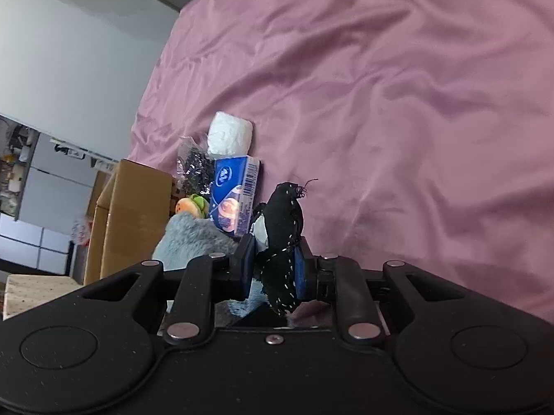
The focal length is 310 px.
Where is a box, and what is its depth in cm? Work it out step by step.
Location: (235, 183)
Endpoints: (226, 232), (238, 157)
Apparent size = √((238 − 226)² + (232 − 157)²) = 76 px
Physical size ≈ 6.7 cm
Depth = focal length × physical size / apparent size = 310 × 6.7 / 76 = 27.3 cm
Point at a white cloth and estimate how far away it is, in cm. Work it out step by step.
Location: (230, 133)
Endpoints: (226, 155), (233, 116)
Apparent size = √((233 − 226)² + (155 − 116)²) = 40 px
Physical size ≈ 3.9 cm
Depth = focal length × physical size / apparent size = 310 × 3.9 / 40 = 30.2 cm
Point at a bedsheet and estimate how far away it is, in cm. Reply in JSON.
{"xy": [406, 51], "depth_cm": 19.9}
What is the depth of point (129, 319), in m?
0.056
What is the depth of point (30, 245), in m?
2.289
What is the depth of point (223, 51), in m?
0.428
